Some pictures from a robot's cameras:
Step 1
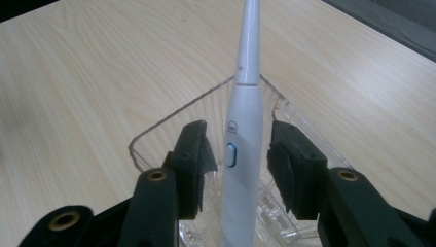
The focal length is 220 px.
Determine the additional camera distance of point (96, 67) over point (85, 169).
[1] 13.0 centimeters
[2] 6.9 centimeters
[2]
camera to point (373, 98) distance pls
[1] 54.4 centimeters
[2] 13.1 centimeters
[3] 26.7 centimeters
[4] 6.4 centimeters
[3]
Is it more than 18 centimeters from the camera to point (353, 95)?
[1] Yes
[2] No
[1]
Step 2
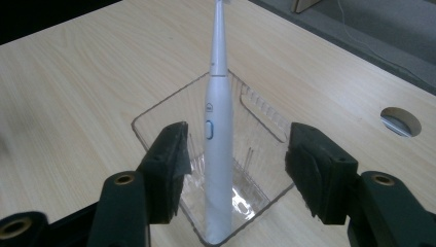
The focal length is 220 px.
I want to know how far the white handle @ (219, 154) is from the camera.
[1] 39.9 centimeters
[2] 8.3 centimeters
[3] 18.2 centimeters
[3]
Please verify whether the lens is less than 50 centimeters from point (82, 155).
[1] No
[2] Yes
[2]
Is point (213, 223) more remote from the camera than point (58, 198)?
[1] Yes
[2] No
[2]
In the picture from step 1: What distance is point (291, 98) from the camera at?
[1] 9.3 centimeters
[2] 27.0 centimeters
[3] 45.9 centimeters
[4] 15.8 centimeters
[2]
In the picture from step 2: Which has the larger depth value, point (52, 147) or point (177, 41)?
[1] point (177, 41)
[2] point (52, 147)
[1]
